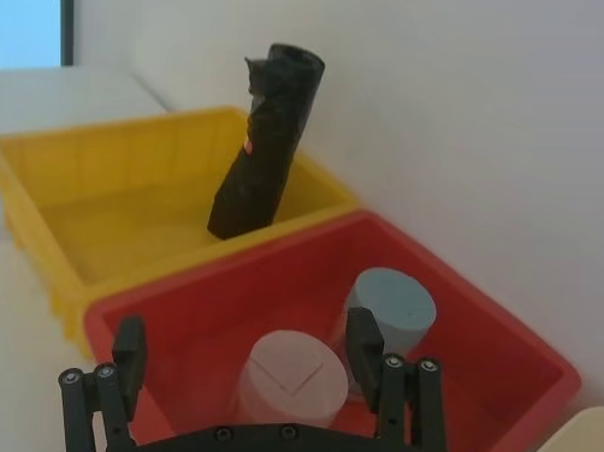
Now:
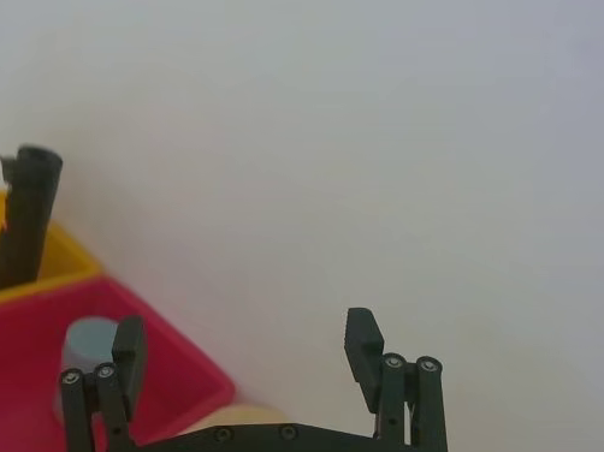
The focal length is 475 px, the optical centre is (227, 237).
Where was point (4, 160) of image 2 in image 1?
[253, 64]
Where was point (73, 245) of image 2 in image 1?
[319, 172]
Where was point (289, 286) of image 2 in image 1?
out of view
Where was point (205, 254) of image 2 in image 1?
[539, 185]
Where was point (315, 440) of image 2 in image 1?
on the gripper
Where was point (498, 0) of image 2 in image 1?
out of view
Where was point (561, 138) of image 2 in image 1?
out of view
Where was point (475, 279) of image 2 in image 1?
out of view
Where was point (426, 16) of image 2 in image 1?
out of view
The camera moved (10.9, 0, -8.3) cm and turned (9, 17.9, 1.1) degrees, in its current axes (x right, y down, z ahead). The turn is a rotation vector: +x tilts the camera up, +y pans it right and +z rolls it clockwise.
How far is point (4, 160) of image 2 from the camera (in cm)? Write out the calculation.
Match in image 1: (253, 64)
Lens distortion: small
With the camera's turn undone = (253, 64) rotated by (-9, -17.9, -1.1) degrees = (101, 142)
Disparity in x = 101 - 4 = 97 px
Pixels from centre = 101 - 227 = -126 px
Depth = (focal length * move right - pixels from centre * move ahead) / disparity = (475 * 10.9 - (-126) * (-8.3)) / 97 = (5177.5 - 1045.8) / 97 = 4131.7 / 97 = 42.6 cm
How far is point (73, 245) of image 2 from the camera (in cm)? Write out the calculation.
Match in image 1: (319, 172)
Lens distortion: small
With the camera's turn undone = (319, 172) rotated by (-9, -17.9, -1.1) degrees = (168, 248)
Disparity in x = 168 - 73 = 95 px
Pixels from centre = 168 - 227 = -59 px
Depth = (focal length * move right - pixels from centre * move ahead) / disparity = (475 * 10.9 - (-59) * (-8.3)) / 95 = (5177.5 - 489.7) / 95 = 4687.8 / 95 = 49.3 cm
